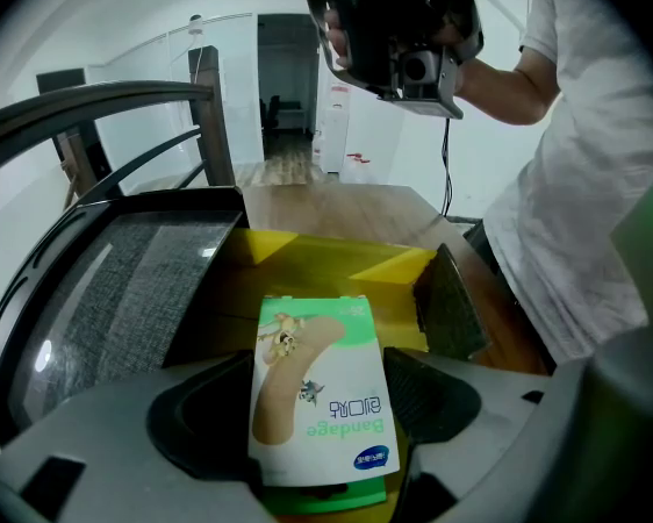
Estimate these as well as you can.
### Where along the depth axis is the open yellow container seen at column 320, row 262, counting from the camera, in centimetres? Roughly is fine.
15 centimetres

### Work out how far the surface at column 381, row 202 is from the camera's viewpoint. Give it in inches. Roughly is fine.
11 inches

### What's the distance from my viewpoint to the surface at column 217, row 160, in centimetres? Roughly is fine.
98 centimetres

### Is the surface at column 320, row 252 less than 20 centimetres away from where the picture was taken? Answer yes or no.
Yes

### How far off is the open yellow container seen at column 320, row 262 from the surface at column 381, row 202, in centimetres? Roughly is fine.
19 centimetres

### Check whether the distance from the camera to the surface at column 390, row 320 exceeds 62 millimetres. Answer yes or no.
Yes

